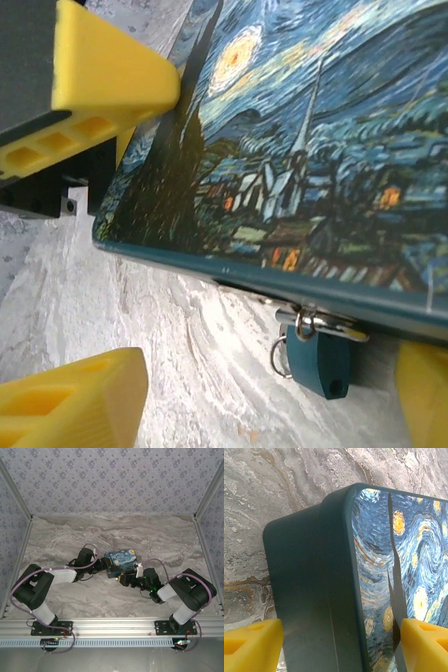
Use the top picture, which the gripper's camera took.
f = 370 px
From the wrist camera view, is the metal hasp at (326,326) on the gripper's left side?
no
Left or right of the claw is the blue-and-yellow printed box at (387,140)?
right
